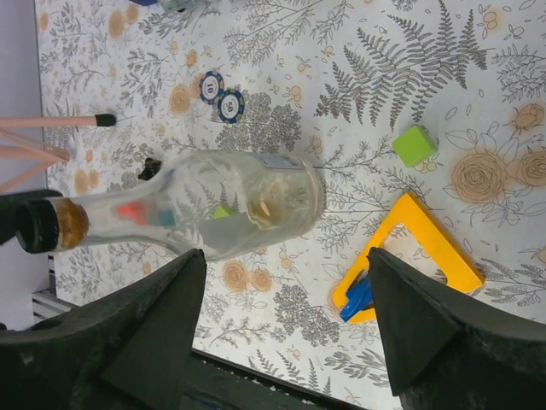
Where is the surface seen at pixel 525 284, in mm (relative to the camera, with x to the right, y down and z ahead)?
(199, 63, 278)

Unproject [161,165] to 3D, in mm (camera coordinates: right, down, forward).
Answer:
(-154, -55, 519)

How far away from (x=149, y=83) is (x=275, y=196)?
0.317m

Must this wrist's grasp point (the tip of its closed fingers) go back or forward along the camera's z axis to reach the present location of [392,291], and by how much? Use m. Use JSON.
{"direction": "back", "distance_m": 0.036}

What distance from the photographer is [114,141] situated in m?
0.579

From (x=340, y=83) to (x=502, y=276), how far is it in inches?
8.78

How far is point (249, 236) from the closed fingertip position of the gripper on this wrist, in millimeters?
143

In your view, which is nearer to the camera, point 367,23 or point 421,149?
point 421,149

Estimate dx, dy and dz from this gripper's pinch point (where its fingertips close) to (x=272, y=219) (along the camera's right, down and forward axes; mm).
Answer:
(-6, -8, 161)

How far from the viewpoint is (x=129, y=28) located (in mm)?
536

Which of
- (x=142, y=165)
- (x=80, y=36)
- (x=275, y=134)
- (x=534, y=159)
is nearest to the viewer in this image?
(x=534, y=159)

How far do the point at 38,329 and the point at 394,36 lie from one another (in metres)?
0.341

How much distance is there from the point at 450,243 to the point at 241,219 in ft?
0.562

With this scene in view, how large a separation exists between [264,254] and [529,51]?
1.014 ft

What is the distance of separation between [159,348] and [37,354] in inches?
1.89

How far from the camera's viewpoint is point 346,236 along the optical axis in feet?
1.197

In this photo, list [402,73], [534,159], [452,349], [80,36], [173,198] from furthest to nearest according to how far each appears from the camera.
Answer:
[80,36]
[402,73]
[534,159]
[173,198]
[452,349]

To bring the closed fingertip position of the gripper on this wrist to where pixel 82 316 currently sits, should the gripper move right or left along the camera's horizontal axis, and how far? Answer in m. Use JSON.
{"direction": "left", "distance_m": 0.047}

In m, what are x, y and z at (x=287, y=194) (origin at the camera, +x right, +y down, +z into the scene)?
(0.013, -0.009, 0.324)

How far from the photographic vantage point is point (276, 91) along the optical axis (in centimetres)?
39.9

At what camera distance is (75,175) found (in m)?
0.655

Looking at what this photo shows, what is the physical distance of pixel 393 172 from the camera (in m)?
0.333

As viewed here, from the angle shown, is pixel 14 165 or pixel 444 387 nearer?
pixel 444 387

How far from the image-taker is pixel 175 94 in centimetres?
49.3

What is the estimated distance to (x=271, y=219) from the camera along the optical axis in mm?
308

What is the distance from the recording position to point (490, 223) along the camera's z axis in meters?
0.290

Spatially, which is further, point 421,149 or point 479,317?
point 421,149
